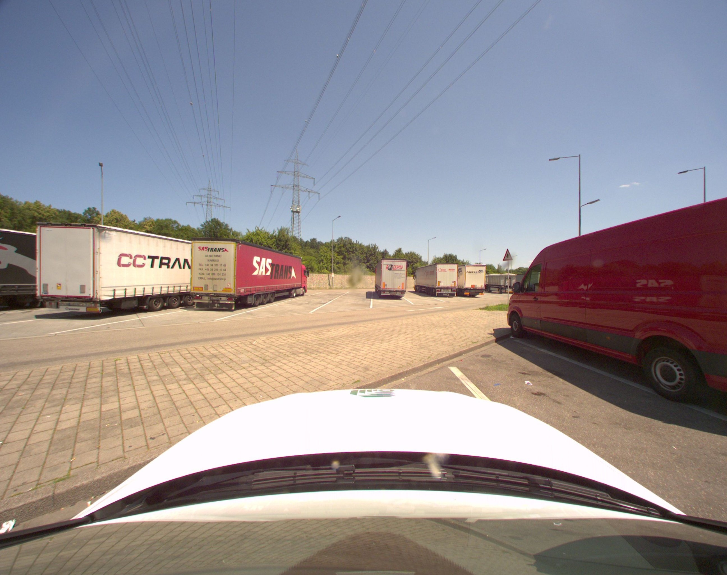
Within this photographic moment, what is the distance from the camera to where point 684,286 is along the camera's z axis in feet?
11.2

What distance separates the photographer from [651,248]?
3.91 m

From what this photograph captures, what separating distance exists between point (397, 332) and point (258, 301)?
43.3 ft

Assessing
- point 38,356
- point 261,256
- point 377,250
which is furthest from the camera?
point 377,250

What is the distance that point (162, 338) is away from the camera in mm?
7975

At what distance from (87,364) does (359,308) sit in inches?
575

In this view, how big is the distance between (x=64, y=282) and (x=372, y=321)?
13110 millimetres

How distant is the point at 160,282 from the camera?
581 inches

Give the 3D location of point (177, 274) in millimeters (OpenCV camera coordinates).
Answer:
(-11276, -661, 16027)

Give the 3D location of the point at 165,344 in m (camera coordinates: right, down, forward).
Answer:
(-5.21, 1.48, 6.98)

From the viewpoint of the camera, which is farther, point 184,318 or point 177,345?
point 184,318

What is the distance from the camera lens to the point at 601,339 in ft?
15.5

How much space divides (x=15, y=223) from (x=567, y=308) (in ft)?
388

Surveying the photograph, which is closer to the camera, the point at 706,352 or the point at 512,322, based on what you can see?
the point at 706,352

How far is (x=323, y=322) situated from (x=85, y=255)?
34.0 ft

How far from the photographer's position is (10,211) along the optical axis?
2935 inches

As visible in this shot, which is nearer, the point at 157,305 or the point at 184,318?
the point at 184,318

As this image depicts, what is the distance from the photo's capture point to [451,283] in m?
31.9

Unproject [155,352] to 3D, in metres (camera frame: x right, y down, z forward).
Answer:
(-4.33, 1.33, 5.53)

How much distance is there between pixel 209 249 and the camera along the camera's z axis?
49.3 feet

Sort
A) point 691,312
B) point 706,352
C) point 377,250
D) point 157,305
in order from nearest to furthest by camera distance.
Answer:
1. point 706,352
2. point 691,312
3. point 157,305
4. point 377,250

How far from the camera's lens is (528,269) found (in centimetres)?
760

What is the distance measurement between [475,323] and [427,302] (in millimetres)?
14064
